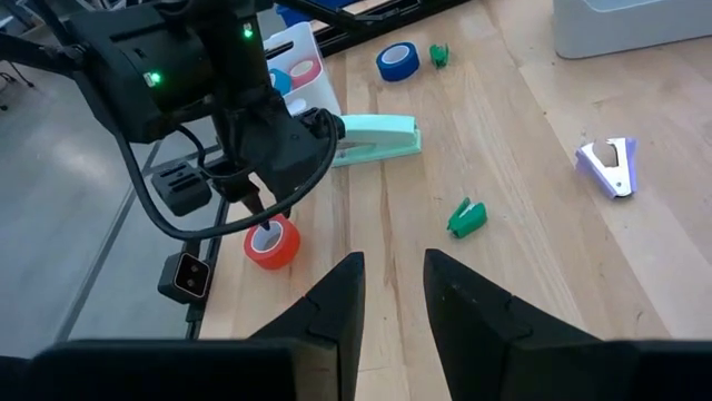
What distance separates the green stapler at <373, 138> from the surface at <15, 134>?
5.584 m
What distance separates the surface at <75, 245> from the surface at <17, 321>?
0.491 m
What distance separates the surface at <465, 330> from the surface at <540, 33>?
0.522 m
